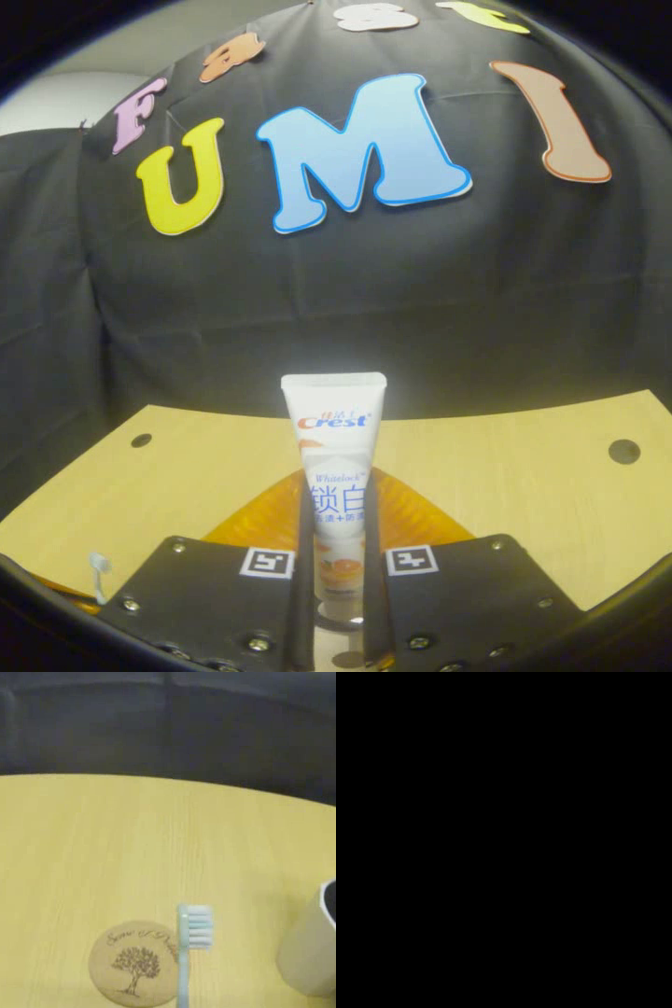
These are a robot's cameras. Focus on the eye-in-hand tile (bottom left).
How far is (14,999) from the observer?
23.6 cm

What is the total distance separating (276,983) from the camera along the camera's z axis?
0.276 meters

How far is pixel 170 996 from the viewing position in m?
0.253

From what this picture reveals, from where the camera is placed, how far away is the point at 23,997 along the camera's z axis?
0.788 ft
